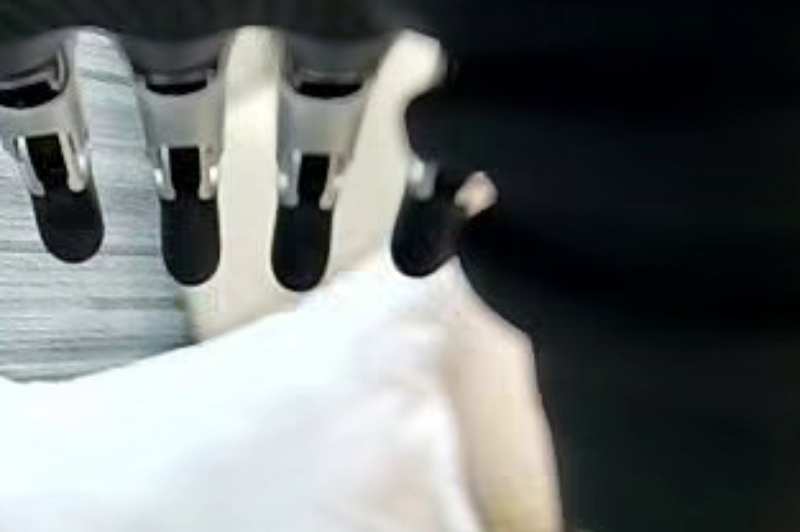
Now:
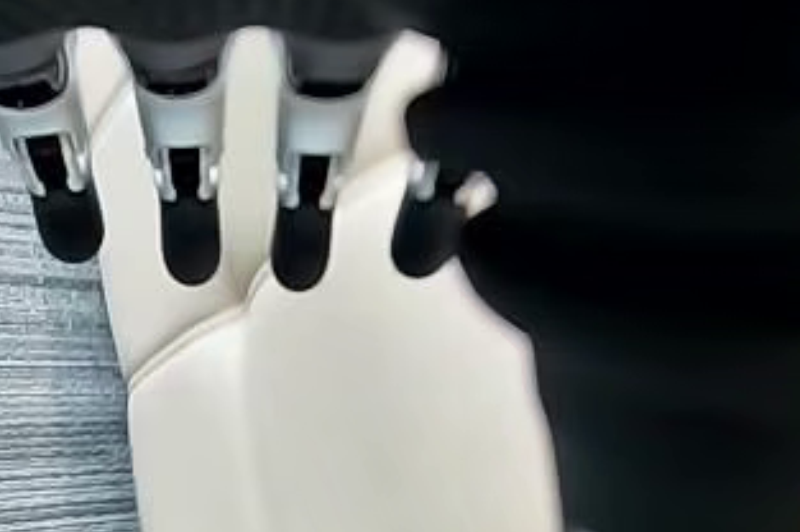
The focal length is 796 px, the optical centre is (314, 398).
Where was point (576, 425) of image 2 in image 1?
on the gripper
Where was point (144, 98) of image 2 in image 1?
on the gripper
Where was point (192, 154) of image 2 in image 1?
on the gripper
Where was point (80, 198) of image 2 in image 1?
on the gripper
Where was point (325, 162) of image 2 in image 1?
on the gripper
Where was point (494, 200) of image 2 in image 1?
on the gripper
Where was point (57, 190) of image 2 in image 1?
on the gripper
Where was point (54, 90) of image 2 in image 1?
on the gripper
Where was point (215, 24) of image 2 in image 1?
on the gripper
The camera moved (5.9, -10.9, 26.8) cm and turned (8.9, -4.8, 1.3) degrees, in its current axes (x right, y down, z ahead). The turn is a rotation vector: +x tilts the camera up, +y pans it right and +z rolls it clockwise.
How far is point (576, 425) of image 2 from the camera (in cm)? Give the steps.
Same point in image 1: it moves with the camera, so can't triangulate
Estimated depth ≈ 6.5 cm
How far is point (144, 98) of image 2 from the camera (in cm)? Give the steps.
Same point in image 1: it moves with the camera, so can't triangulate
Estimated depth ≈ 14.8 cm
